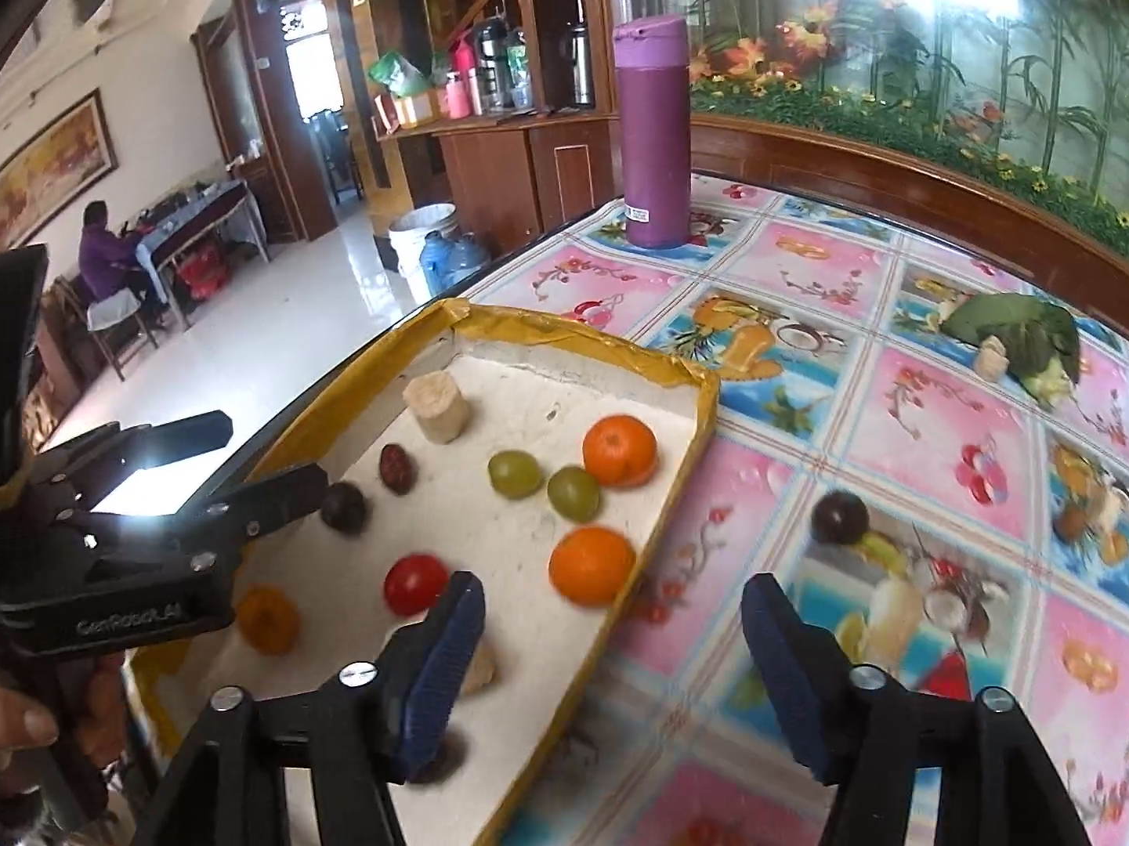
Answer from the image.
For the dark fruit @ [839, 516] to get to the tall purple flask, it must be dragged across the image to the left.
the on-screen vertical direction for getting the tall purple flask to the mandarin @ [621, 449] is down
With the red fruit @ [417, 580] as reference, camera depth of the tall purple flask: farther.
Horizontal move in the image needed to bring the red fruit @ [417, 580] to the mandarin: right.
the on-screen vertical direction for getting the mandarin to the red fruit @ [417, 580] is down
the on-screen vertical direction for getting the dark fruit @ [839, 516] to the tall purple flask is up
